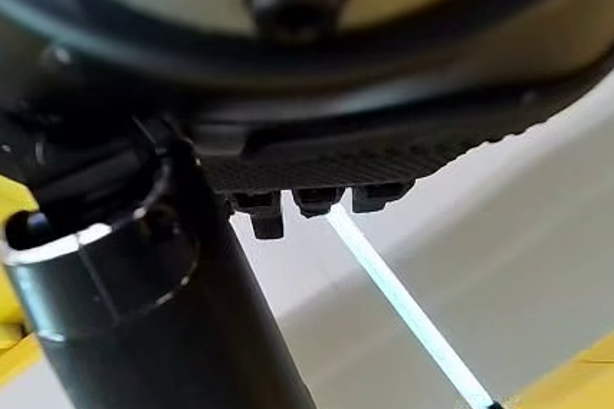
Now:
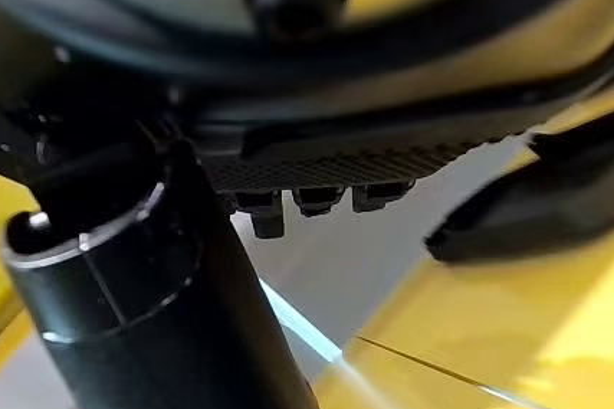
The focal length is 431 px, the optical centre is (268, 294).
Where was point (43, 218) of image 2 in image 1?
on the gripper
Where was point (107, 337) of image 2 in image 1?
on the gripper
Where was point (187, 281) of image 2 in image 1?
on the gripper
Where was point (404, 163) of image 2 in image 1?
on the gripper
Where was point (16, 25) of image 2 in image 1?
on the gripper
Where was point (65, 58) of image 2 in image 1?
on the gripper
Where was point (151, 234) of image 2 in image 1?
on the gripper
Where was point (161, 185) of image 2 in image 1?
on the gripper
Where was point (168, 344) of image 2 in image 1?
on the gripper
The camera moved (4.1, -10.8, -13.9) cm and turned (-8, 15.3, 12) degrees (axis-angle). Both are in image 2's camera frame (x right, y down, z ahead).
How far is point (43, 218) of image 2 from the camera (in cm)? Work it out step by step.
In image 1: it moves with the camera, so can't triangulate
Depth ~ 5.6 cm
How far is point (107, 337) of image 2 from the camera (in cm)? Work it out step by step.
In image 1: it moves with the camera, so can't triangulate
Depth ~ 5.2 cm
